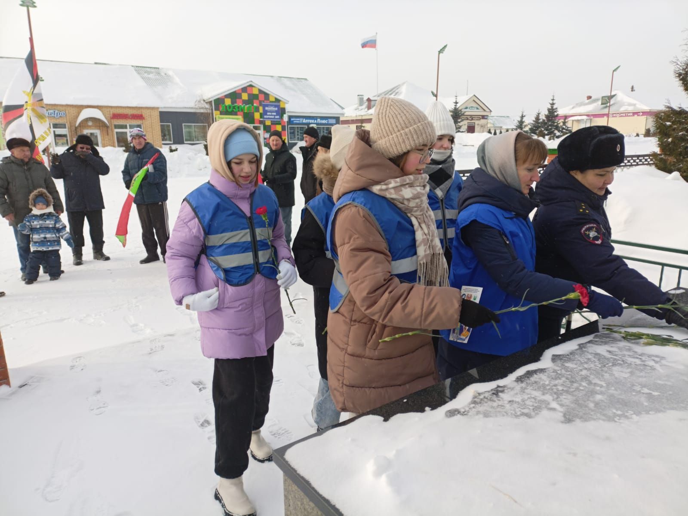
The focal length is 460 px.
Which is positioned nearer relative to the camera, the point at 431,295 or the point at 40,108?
the point at 431,295

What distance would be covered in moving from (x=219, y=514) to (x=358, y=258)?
1438 mm

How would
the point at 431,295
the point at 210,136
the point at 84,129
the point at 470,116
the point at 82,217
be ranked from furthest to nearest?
the point at 470,116
the point at 84,129
the point at 82,217
the point at 210,136
the point at 431,295

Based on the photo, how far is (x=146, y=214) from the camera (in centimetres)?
624

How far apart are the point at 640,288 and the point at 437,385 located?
102 centimetres

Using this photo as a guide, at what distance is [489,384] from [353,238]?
2.01 ft

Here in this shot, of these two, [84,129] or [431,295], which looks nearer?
[431,295]

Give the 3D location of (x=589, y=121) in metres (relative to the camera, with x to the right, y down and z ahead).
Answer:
(29.45, -16.39, 54.75)

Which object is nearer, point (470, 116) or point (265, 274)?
point (265, 274)

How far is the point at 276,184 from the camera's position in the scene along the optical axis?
640cm

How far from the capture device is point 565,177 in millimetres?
2016

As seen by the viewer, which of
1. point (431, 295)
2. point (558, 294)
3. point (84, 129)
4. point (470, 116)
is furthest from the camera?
point (470, 116)

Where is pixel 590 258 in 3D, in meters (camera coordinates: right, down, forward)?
(1.04, 0.00, 1.93)

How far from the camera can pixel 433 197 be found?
2.42 meters

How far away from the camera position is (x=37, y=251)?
5.45m

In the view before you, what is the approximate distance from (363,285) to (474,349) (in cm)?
84

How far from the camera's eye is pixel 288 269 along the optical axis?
2141 mm

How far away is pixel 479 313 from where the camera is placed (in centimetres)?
145

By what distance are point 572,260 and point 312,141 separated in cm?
447

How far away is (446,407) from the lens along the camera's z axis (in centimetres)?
125

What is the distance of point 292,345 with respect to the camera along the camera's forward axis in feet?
12.2

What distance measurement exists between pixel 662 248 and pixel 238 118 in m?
24.1

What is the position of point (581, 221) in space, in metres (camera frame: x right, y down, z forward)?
(1.01, -0.16, 1.95)
